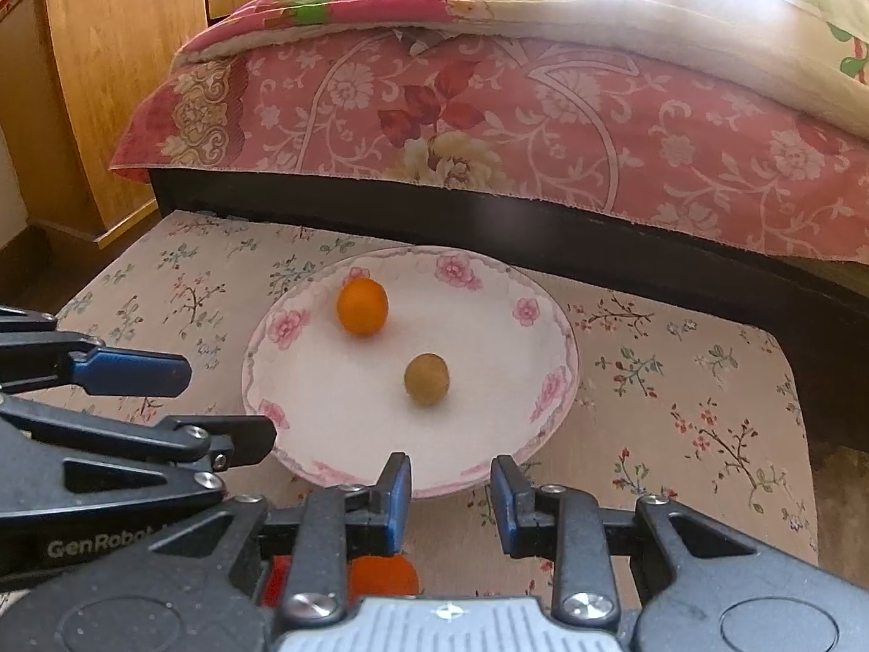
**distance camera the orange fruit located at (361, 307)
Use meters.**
roughly 0.275 m

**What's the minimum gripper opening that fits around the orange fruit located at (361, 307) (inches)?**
roughly 1.2 in

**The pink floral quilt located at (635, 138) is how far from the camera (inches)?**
roughly 10.6 in

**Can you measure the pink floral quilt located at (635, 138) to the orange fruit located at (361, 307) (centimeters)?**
roughly 20.8 cm

